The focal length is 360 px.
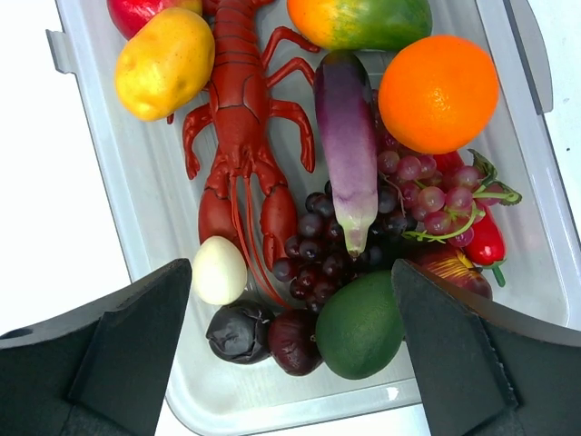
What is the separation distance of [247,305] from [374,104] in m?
0.197

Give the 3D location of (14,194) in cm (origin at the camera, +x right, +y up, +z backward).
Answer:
(-30.7, 3.0, -38.7)

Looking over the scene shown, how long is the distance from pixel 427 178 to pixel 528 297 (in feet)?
0.374

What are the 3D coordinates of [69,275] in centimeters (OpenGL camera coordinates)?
(-24.2, -5.8, -37.9)

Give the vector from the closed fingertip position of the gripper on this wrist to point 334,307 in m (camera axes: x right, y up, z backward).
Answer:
(0.030, -0.040, -0.097)

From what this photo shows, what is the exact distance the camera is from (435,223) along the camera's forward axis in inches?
10.15

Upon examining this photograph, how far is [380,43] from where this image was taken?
279 millimetres

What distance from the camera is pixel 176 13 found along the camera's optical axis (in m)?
0.257

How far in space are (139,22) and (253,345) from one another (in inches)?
11.04

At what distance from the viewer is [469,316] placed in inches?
3.40

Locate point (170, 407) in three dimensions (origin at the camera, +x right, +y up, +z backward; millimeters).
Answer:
(-95, -143, -271)

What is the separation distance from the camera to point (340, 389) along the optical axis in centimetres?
26.6

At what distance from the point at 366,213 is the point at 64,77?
352 mm

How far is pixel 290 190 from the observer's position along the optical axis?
32.7 cm

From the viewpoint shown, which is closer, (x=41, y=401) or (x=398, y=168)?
(x=41, y=401)

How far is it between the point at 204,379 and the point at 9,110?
0.358 metres

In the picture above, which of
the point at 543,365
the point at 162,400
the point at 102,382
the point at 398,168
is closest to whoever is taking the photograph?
the point at 543,365

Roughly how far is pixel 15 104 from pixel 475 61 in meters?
0.448

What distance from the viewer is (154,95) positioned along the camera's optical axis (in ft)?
0.868

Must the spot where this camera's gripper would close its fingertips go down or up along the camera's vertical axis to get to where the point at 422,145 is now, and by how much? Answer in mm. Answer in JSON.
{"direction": "up", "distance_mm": 71}

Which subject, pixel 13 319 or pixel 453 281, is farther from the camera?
pixel 13 319

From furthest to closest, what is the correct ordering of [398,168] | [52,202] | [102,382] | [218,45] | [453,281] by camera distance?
[52,202]
[218,45]
[398,168]
[453,281]
[102,382]

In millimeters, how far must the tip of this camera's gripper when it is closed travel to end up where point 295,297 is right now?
160

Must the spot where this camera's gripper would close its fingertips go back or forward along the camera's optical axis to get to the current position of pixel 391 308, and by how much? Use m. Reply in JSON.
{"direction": "forward", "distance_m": 0.071}

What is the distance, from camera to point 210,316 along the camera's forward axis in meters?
0.357

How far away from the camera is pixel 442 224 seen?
255 mm
